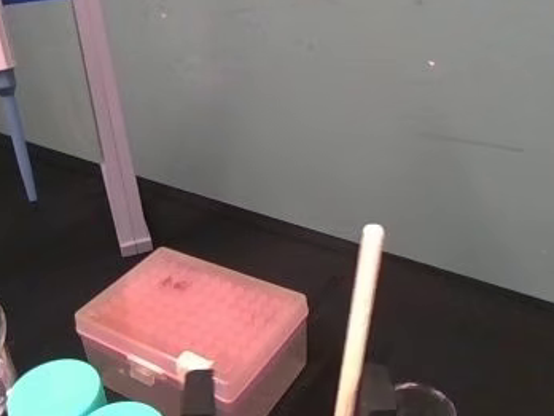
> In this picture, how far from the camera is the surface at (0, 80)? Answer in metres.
Around 0.436 m
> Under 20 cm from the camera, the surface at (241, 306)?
No
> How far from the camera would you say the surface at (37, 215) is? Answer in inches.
Around 23.1 in
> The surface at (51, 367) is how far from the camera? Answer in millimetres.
Around 241 mm
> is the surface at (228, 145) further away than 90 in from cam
No
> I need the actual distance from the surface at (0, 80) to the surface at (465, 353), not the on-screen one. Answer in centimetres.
Around 36.8 cm
